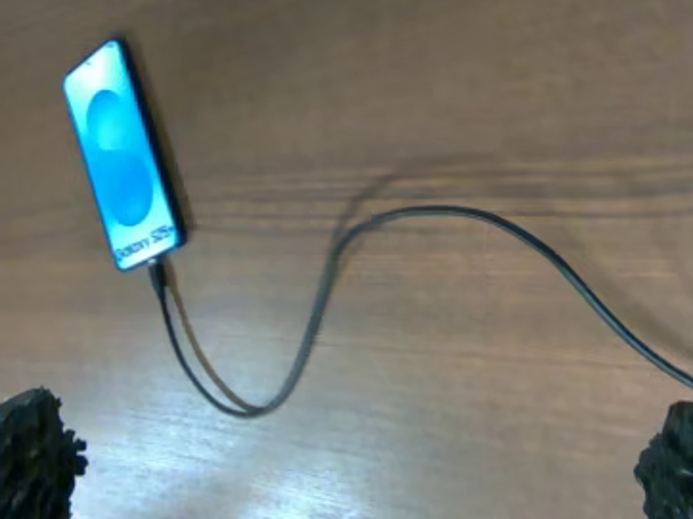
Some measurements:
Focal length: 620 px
After going 27 centimeters forward, am I still short of the phone located at (123,156)? (yes/no) Yes
Looking at the image, how far left or right of the fingertips is the phone located at (123,156)? Roughly is fine. Tell me briefly. About 18 centimeters to the left.
